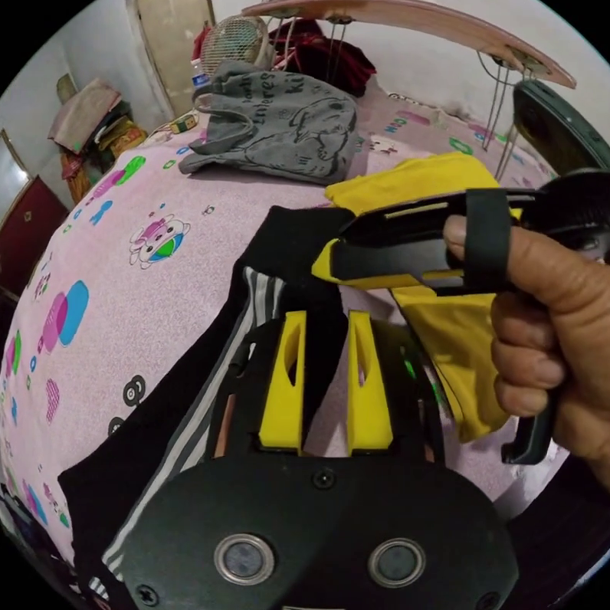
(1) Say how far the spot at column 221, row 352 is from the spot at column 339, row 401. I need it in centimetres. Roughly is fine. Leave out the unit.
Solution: 17
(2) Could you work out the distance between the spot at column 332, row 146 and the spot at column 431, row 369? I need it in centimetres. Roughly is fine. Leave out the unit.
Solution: 43
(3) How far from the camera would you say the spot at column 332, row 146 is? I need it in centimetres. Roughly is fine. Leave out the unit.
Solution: 36
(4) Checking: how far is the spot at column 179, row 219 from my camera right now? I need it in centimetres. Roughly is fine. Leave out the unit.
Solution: 40
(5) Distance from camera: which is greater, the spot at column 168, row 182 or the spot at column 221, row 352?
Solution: spot at column 168, row 182
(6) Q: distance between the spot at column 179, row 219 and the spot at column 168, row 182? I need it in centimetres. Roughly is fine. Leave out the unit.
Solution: 20
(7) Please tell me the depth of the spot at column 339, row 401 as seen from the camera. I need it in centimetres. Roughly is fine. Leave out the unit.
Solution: 26
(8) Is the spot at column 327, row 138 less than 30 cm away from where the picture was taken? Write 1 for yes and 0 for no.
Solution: 0
